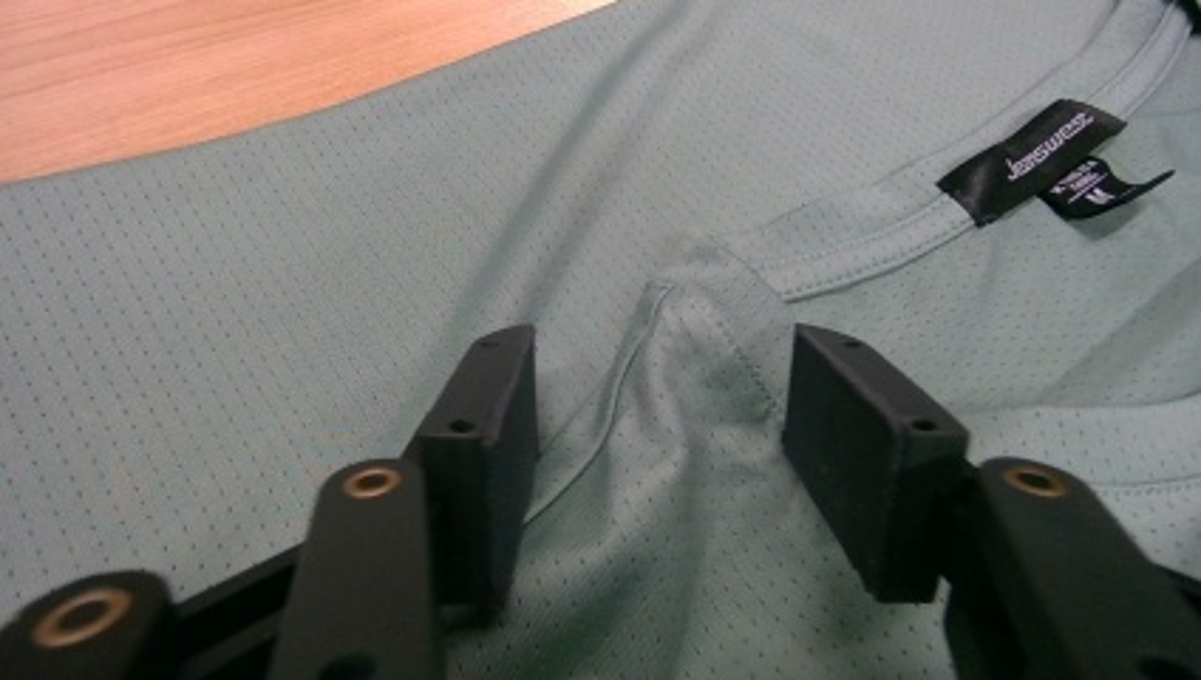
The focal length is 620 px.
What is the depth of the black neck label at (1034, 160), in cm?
14.7
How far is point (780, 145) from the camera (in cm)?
14.8
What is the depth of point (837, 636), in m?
0.08
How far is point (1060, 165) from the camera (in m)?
0.14
